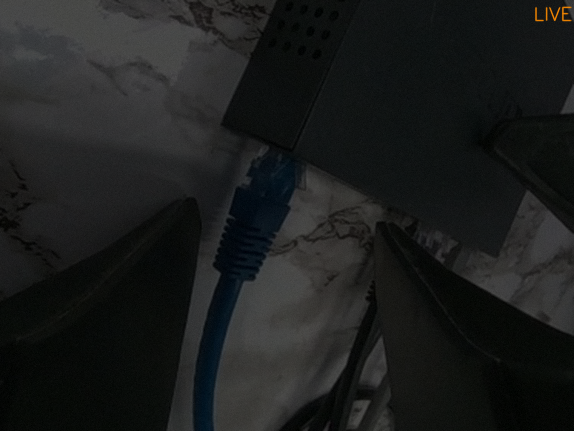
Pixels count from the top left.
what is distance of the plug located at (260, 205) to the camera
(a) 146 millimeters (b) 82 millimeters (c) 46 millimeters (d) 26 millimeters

a

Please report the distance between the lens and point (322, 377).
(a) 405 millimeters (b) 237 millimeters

b

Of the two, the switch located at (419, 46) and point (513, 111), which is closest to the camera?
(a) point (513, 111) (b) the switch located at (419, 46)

b

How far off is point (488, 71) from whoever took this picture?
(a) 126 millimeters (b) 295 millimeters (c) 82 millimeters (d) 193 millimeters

d

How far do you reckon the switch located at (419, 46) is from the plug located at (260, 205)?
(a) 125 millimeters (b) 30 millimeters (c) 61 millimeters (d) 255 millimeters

c

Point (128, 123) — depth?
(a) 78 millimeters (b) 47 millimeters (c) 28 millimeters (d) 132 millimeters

d

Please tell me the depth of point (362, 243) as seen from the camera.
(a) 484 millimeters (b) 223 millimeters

b

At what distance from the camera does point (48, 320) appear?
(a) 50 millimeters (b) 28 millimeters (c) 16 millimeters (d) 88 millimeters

d

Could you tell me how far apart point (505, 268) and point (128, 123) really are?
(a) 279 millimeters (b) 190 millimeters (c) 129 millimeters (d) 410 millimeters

a

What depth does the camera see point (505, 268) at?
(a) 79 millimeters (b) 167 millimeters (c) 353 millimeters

c

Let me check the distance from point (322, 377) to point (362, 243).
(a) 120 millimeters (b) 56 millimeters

b

